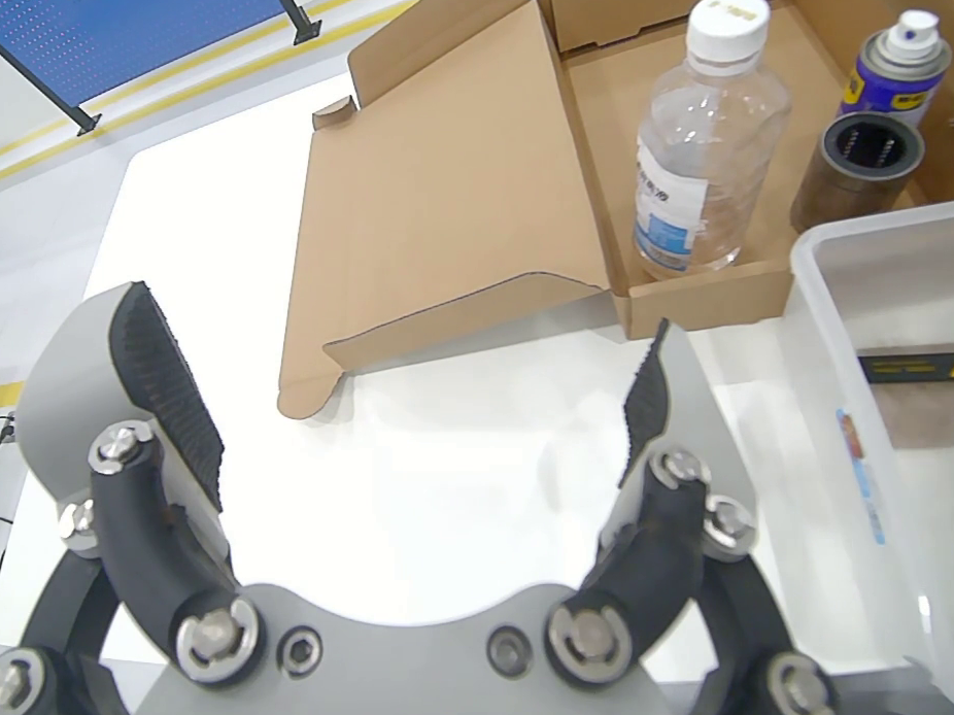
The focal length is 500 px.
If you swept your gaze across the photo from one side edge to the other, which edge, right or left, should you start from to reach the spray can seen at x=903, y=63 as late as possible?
left

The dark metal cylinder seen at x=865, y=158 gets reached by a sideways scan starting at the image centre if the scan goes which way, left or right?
right

